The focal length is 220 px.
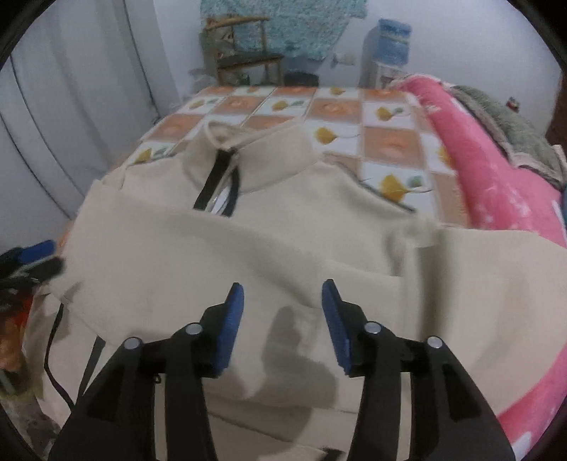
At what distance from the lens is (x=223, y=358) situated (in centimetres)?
7.4

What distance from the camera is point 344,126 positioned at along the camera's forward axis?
340 millimetres

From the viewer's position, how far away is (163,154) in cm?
34.1

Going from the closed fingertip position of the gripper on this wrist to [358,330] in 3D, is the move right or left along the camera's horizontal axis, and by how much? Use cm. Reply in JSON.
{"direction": "right", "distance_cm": 3.2}

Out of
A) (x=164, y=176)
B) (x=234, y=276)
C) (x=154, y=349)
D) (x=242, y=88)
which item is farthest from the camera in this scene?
(x=242, y=88)

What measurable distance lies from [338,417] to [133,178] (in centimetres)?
40.8

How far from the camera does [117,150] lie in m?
1.167

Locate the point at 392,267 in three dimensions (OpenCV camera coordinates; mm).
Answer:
(105, 31, 185)

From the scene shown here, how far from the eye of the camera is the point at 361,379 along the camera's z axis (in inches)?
5.26

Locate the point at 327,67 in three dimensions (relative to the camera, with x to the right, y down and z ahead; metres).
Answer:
(0.418, -1.506, 1.510)

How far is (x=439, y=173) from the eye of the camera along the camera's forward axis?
254 millimetres

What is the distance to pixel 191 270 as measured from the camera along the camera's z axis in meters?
0.202

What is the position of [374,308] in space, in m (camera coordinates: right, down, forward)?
(0.071, 0.058, 0.151)

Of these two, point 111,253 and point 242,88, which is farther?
point 242,88

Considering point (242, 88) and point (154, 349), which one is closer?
point (154, 349)

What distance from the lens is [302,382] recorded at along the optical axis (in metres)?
0.136

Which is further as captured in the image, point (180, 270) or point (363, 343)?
point (180, 270)

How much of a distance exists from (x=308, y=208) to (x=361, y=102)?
33.1 centimetres

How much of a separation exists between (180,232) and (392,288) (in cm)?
21.8

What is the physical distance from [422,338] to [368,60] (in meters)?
2.143

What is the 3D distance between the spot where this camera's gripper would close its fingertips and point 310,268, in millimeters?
52

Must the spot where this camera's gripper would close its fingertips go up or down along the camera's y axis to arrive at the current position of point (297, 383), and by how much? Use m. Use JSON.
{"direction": "down", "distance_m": 0.076}

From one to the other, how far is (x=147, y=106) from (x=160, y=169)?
1749mm

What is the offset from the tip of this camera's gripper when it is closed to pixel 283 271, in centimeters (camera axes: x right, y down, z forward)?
(0.1, -0.6, 4.9)

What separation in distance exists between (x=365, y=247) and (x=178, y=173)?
25.8cm

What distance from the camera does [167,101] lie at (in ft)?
4.834

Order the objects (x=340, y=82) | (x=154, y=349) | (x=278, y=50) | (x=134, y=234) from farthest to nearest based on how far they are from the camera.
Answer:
1. (x=340, y=82)
2. (x=278, y=50)
3. (x=134, y=234)
4. (x=154, y=349)
